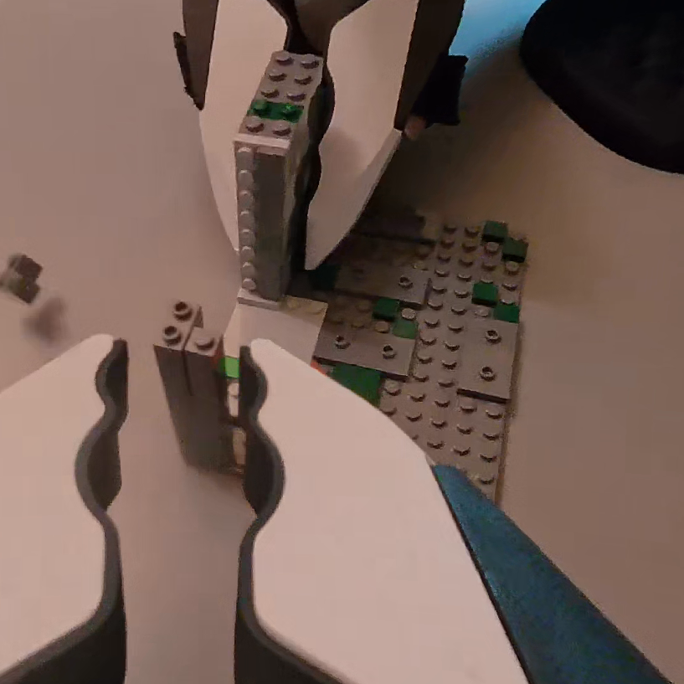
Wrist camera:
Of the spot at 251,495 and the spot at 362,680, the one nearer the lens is the spot at 362,680.
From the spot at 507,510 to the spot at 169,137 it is 21.5 cm.
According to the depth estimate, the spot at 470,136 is 32.3 cm from the camera.
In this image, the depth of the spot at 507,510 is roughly 22.3 cm.
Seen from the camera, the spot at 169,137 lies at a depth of 30.9 cm.
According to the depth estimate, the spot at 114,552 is 7.3 cm from the camera.
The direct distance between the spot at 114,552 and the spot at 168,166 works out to 25.3 cm.
